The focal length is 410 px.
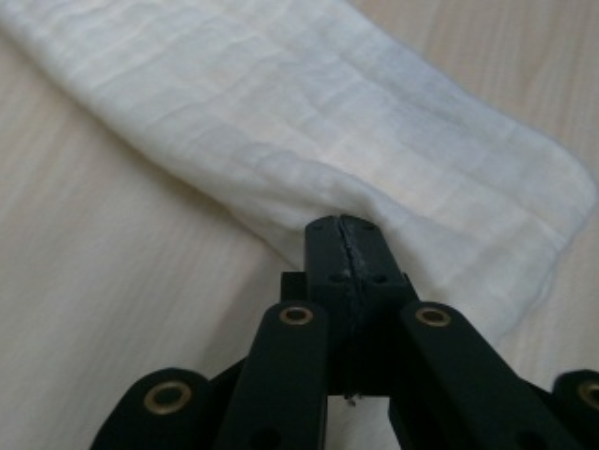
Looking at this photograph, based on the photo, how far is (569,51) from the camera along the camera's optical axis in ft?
0.512

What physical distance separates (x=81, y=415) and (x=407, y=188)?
0.323ft

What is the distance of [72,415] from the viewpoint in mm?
96

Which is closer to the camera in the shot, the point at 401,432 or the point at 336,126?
the point at 401,432

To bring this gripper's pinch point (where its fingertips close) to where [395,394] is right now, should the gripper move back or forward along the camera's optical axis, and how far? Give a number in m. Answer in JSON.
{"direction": "back", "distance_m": 0.038}

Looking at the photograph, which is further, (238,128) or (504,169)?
(504,169)

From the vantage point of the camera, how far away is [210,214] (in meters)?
0.113

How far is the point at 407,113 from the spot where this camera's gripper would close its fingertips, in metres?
0.049

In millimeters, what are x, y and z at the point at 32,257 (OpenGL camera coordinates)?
(-71, -9, -107)

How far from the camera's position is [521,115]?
0.468 feet

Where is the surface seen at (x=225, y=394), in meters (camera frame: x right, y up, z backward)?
(-0.011, -0.025, -0.060)

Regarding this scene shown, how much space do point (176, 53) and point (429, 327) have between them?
0.382 feet

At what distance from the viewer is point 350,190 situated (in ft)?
0.325

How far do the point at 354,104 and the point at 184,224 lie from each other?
0.205ft

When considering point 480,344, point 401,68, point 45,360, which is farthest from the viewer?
point 401,68

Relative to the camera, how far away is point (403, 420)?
0.071 metres

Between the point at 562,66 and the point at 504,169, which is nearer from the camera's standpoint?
the point at 504,169

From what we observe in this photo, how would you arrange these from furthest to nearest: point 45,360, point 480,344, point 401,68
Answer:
point 401,68, point 45,360, point 480,344

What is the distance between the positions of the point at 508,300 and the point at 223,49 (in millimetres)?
115

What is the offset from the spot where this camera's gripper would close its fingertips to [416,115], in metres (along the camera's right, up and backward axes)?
(0.027, 0.042, -0.018)

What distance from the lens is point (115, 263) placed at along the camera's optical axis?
109mm

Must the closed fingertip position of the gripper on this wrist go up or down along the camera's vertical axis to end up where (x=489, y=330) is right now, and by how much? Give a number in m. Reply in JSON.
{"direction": "down", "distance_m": 0.018}

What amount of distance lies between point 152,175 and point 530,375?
0.386 feet

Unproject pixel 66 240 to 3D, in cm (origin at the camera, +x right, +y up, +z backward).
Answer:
(-6.3, -0.4, -11.0)

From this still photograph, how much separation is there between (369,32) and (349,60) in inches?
0.61

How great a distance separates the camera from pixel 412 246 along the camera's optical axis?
3.85 inches

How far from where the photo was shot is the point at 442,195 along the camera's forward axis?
109 millimetres
